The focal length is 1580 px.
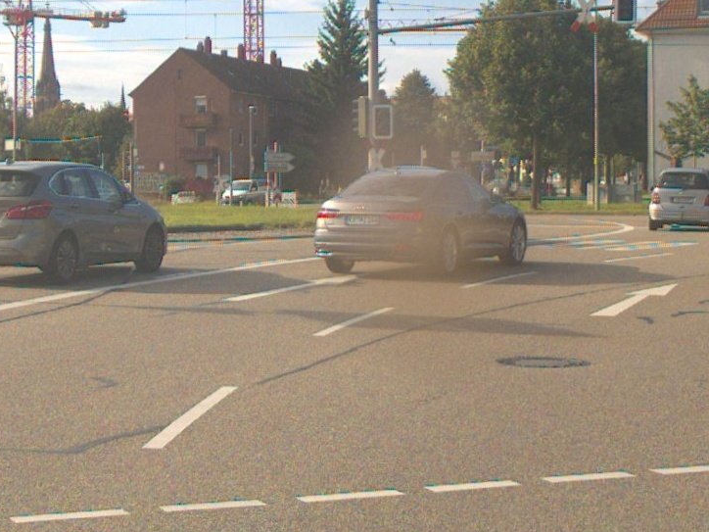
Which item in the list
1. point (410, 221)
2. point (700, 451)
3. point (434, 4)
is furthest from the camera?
point (434, 4)

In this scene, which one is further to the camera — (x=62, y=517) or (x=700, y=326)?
(x=700, y=326)

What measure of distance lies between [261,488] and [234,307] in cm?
987

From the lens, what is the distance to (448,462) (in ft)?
28.1

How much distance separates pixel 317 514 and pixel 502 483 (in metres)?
1.22

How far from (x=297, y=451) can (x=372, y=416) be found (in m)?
1.37

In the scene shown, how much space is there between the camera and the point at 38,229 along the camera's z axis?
20.0 m

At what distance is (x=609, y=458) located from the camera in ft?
28.8

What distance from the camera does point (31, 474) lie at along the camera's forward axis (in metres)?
7.97

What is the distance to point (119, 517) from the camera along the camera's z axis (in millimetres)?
7090

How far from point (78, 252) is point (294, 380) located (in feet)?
32.5

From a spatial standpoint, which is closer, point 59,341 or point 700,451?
point 700,451

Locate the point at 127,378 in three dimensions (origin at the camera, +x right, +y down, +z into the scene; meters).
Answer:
(-1.68, 0.80, 11.69)

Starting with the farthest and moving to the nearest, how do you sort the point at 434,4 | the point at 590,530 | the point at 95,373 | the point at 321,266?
the point at 434,4, the point at 321,266, the point at 95,373, the point at 590,530

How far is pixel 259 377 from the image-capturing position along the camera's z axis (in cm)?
1179

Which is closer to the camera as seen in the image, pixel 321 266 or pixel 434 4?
pixel 321 266

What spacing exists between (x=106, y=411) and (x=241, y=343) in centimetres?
415

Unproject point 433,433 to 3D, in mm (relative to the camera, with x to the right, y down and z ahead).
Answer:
(460, 936, 9407)

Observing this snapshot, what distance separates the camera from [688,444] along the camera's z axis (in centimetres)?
935

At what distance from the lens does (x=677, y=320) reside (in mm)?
16374

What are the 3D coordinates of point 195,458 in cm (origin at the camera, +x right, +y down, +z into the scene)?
(-86, 98, 851)

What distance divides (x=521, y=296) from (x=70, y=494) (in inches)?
477

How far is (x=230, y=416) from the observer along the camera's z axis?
9.94m
